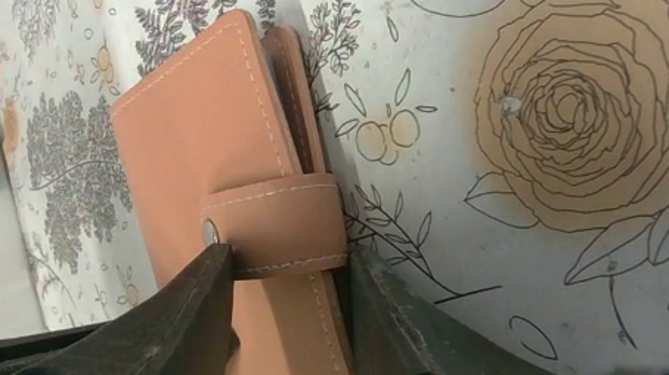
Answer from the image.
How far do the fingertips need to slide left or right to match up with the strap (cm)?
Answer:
0.3 centimetres to the left.
